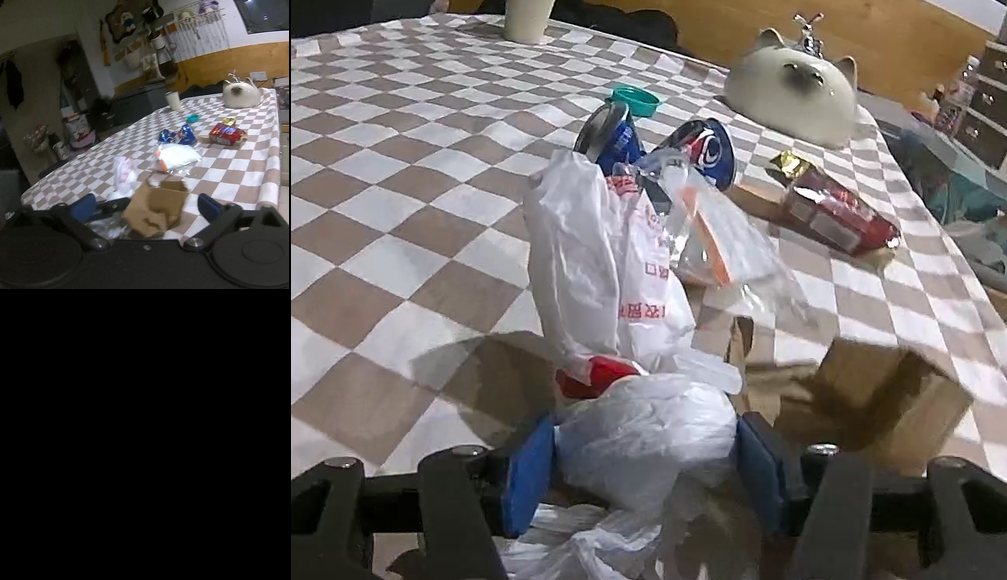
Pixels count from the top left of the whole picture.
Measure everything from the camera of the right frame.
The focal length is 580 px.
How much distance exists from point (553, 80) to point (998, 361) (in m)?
0.516

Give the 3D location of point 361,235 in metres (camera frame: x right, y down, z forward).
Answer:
(-0.136, -0.026, 0.252)

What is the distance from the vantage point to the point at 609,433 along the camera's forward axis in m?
0.130

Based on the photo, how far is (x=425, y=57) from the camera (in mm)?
574

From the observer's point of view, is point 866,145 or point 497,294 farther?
point 866,145

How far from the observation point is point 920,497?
0.089 meters

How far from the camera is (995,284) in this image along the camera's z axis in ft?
3.869

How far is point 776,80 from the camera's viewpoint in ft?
2.167

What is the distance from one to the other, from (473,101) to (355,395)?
36.9 centimetres

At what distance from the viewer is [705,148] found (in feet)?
1.191

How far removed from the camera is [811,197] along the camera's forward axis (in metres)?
0.388

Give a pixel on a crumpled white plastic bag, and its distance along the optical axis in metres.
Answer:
(624, 314), 0.152 metres

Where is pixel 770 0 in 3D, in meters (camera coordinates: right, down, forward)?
(0.346, -0.819, 1.483)

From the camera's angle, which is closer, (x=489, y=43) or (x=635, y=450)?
(x=635, y=450)

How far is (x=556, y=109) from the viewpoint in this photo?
503 millimetres

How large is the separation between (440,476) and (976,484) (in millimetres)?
90

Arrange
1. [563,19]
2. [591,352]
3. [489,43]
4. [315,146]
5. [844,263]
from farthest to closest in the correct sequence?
[563,19]
[489,43]
[844,263]
[315,146]
[591,352]

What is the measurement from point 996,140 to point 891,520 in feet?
4.201
